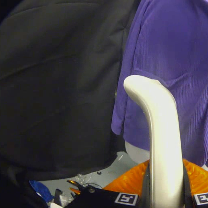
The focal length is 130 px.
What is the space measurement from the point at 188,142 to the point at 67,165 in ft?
3.475

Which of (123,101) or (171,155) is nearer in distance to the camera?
(171,155)

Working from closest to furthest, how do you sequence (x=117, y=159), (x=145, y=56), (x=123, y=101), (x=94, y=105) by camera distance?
(x=145, y=56)
(x=123, y=101)
(x=94, y=105)
(x=117, y=159)

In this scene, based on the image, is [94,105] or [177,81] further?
[94,105]

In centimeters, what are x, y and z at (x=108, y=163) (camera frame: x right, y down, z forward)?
(-1.4, 67.5, 121.9)

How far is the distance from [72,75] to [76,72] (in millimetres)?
30

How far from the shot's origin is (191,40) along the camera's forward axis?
16.1 cm

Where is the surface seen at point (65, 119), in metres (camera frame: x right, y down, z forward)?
(-0.272, 0.112, 0.858)

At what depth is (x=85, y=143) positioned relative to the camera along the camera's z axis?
1.006 meters

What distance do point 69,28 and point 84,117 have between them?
2.105ft

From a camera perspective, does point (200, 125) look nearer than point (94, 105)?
Yes

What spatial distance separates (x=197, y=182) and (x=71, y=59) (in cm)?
78.5

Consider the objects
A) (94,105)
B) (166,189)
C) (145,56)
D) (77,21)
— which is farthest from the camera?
(94,105)

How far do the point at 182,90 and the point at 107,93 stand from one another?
2.416 feet

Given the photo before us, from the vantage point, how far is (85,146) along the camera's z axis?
1016mm

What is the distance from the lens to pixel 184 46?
17.3 cm

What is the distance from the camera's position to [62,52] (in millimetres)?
666

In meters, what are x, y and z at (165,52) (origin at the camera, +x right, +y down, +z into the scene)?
(0.100, -0.108, 0.199)

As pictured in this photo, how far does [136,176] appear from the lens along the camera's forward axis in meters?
0.096

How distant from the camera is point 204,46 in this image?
14.8cm

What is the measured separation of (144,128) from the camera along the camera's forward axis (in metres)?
0.293

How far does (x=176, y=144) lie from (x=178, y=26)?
0.217m

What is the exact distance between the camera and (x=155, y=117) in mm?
116
